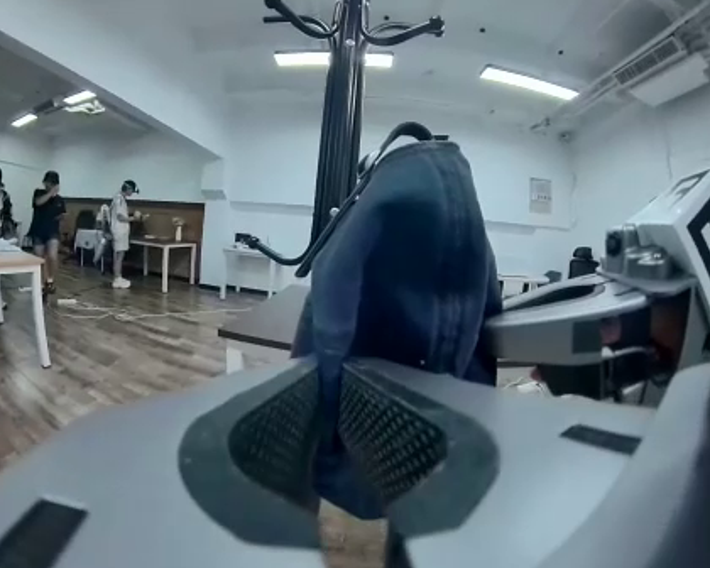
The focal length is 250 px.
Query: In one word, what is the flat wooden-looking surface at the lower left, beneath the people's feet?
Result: Floor
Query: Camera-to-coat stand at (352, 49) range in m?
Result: 0.25
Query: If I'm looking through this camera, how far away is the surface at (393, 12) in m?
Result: 1.67
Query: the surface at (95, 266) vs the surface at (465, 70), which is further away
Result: surface at (95, 266)
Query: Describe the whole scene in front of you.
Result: Your gripper's jaws are around a dark blue piece of fabric, with a black stand with curved hooks rising behind it. Part of a grey and white robot is at the right. Beyond is a white-walled room with ceiling lights, tables and a few people standing on the left.
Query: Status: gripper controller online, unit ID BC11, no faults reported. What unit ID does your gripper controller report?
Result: The unit ID is BC11.
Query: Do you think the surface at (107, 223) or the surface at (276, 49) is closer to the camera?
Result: surface at (276, 49)
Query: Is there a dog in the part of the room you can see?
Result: No, there is no dog in view.
